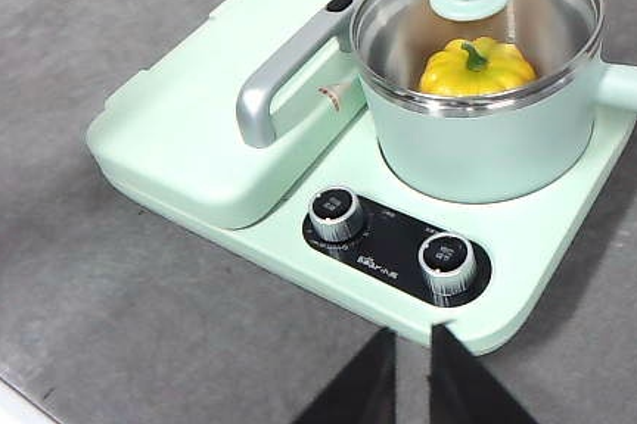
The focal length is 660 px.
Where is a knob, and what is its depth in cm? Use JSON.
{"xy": [446, 256], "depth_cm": 39.4}
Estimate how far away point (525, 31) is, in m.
0.45
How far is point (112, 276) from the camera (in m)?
0.52
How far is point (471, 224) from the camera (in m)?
0.43
